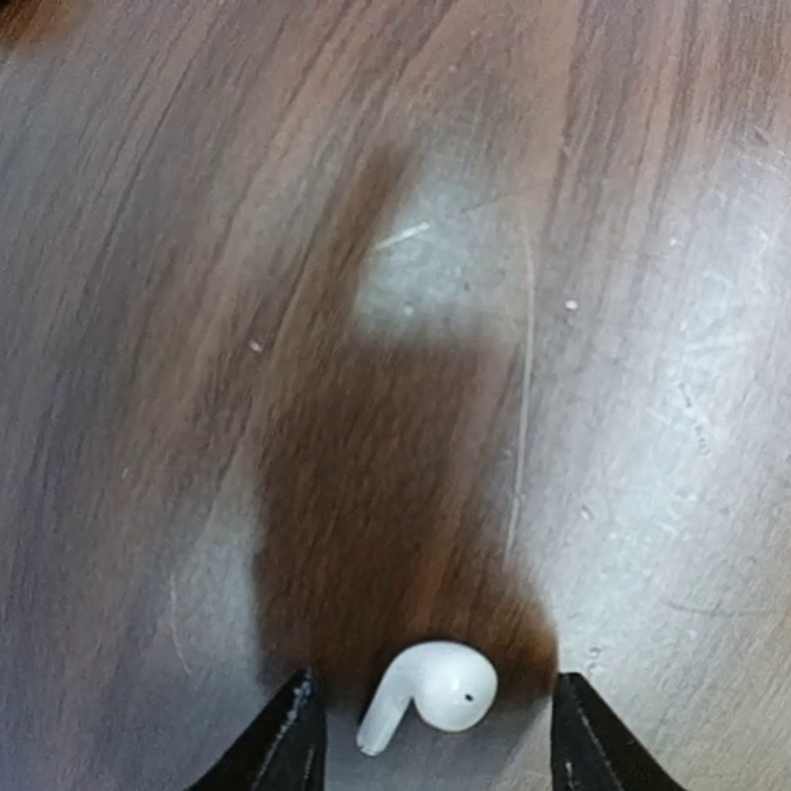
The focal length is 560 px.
lens-to-white earbud distance: 9.0 centimetres
alignment offset from the gripper's centerline to the white earbud: Right by 0.2 centimetres, up by 0.6 centimetres
